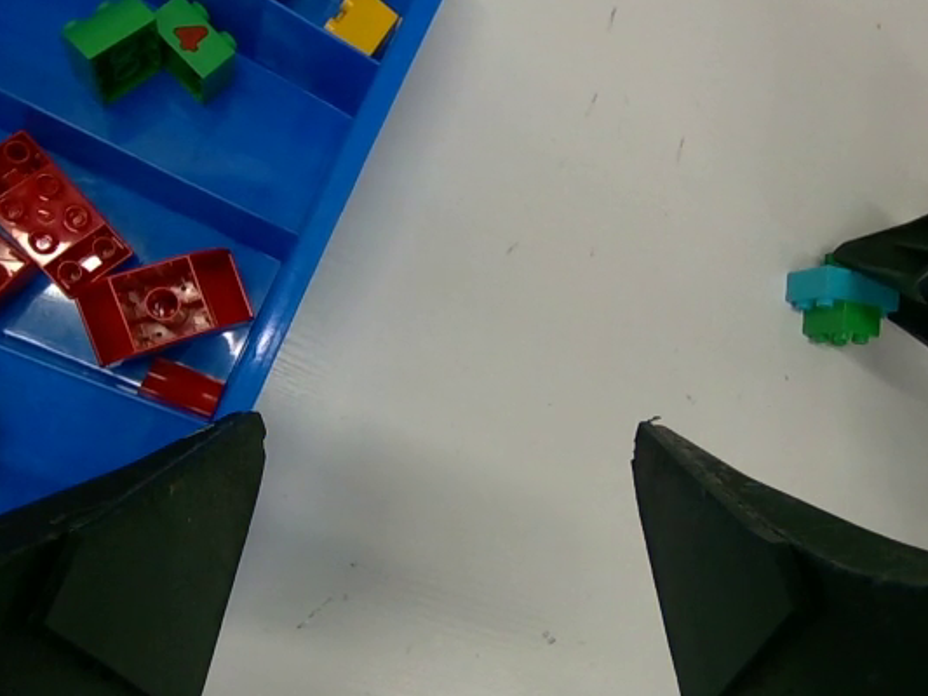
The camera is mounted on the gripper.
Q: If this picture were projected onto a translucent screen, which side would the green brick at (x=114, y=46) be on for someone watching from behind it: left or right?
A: Right
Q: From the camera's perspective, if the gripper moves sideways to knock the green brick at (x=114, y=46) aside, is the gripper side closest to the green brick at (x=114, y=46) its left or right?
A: Left
